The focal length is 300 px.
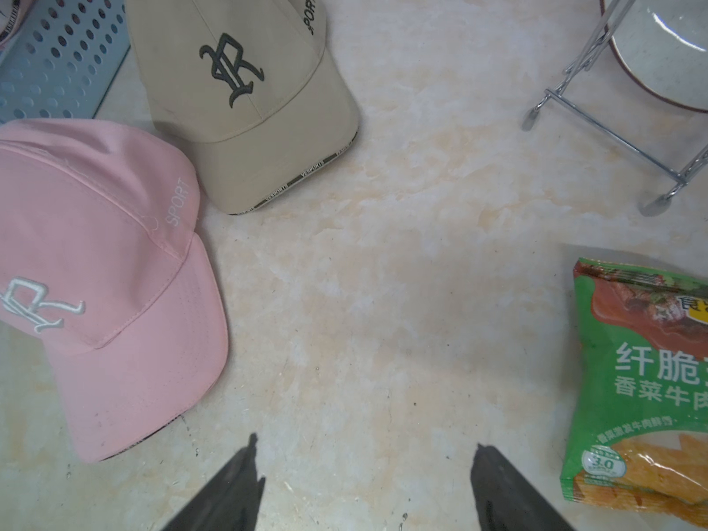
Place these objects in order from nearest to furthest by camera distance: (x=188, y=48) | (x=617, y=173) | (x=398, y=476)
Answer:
(x=398, y=476) < (x=617, y=173) < (x=188, y=48)

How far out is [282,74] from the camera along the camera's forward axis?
272 mm

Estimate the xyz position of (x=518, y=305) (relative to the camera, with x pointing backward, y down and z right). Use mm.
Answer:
(-214, 28, 123)

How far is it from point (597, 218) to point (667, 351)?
4.07 inches

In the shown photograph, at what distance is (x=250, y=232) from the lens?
28.6cm

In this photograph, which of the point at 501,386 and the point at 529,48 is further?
the point at 529,48

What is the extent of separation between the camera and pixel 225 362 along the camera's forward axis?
24.5 cm

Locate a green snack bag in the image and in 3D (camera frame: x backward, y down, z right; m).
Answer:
(685,391), at (-0.143, 0.061, 0.173)

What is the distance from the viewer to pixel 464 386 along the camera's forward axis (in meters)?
0.206

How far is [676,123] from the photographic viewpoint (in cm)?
22.6

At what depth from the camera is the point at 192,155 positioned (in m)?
0.306

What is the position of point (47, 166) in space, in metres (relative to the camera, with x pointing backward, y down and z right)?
(-0.216, -0.063, -0.207)

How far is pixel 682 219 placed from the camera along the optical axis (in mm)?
207

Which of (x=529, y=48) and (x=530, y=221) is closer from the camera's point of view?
(x=530, y=221)

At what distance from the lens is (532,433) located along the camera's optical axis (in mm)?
187

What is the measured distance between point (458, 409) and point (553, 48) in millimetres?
308

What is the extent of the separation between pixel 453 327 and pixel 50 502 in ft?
1.175

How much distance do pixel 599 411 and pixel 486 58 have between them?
0.948 feet
